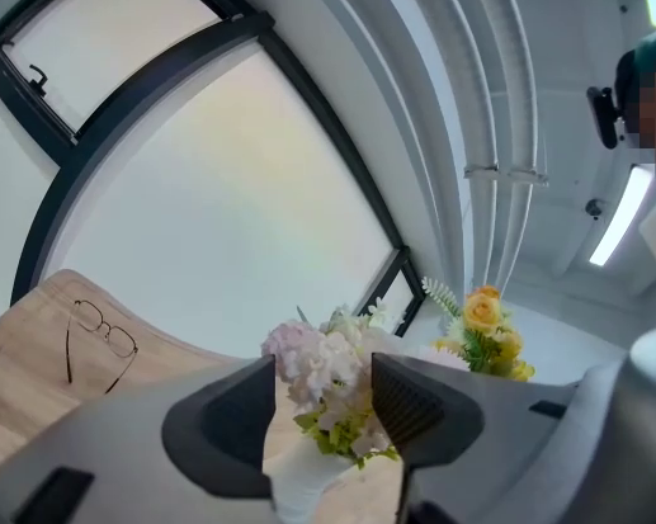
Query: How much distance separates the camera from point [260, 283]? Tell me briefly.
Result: Depth: 34.4 in.
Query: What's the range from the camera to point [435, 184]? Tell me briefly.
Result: Around 41.5 in.
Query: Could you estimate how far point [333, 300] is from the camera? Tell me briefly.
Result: Estimated at 48.6 in.
